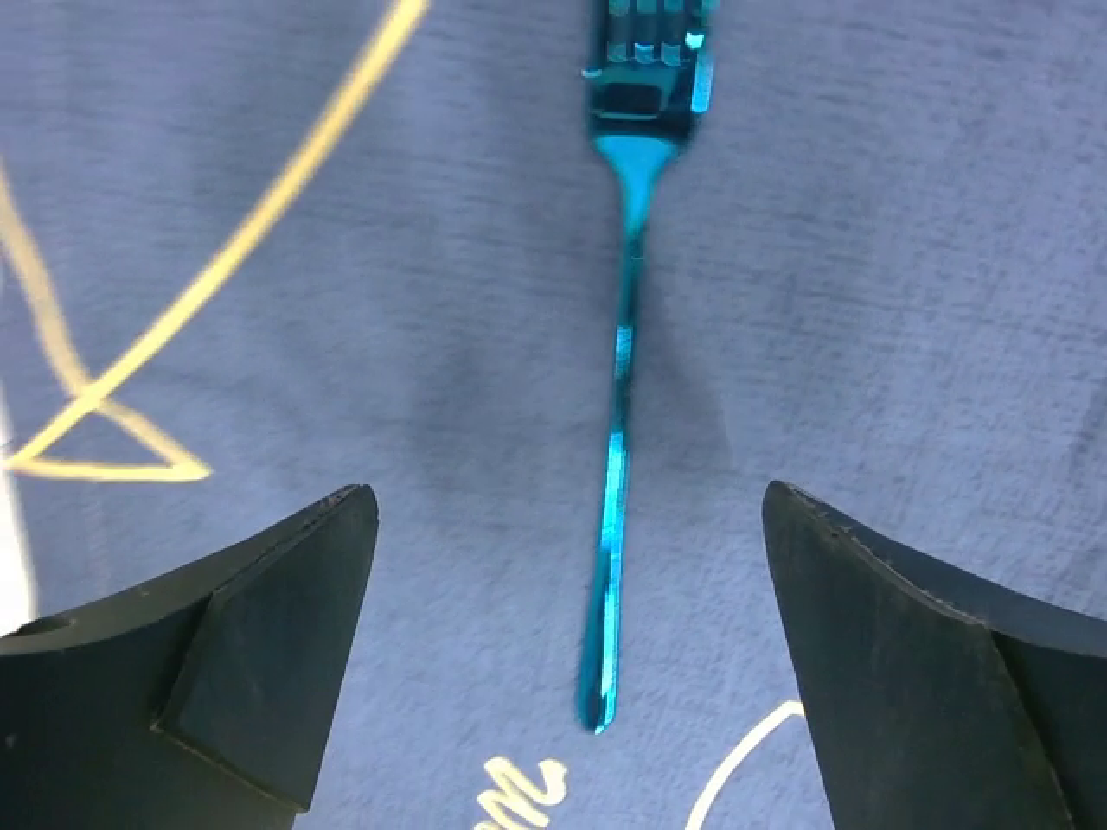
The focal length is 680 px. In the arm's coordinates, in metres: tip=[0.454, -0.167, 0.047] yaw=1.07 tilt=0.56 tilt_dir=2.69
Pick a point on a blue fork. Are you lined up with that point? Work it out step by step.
Blue fork: pixel (647, 73)
Where the gripper would land: (570, 464)
Gap right in the picture: about 0.016 m
Gap up in the picture: about 0.089 m
Picture right, in the arm's axes = (cos(yaw), sin(yaw)) = (cos(1.07), sin(1.07)) = (0.480, 0.877)
Picture up, in the arm's axes = (-sin(yaw), cos(yaw)) = (-0.877, 0.480)
Move = gap right * picture right + gap up * picture up = 0.016 * (0.480, 0.877) + 0.089 * (-0.877, 0.480) = (-0.070, 0.057) m
Target = tip + move = (0.454, -0.167) + (-0.070, 0.057) = (0.384, -0.110) m
Distance to move = sqrt((-0.070)^2 + 0.057^2) = 0.090 m
Lined up (within 0.02 m)? 0.090 >= 0.02, so no
